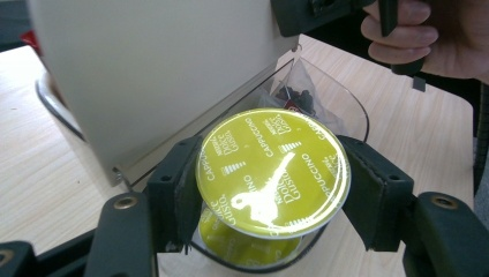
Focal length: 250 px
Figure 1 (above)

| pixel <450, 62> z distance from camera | 19.8 centimeters |
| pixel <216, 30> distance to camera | 11.4 centimeters |
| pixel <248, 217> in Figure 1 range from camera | 7.2 centimeters |
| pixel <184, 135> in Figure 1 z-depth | 11.7 centimeters |
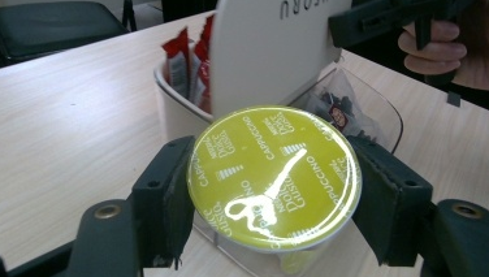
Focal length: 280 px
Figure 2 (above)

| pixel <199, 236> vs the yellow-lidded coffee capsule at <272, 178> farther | Pixel <199, 236> |
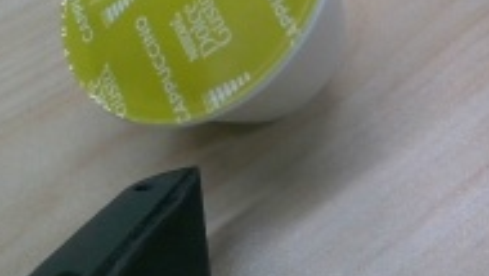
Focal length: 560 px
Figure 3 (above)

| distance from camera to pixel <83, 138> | 13.3 centimeters |
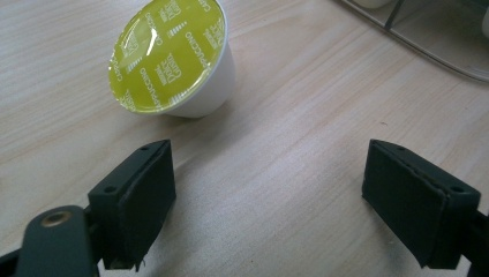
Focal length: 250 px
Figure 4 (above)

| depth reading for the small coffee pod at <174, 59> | 9.4 centimeters |
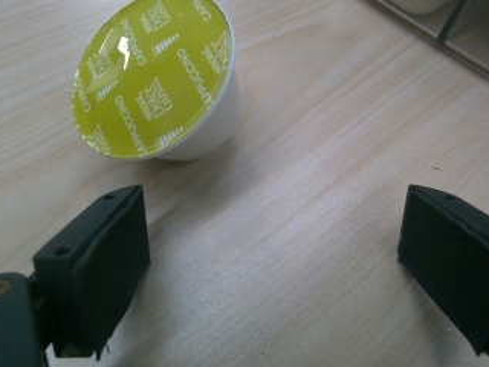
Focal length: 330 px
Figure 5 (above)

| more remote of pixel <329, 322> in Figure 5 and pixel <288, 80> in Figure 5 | Pixel <288, 80> in Figure 5 |
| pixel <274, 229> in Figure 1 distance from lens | 6.9 centimeters |
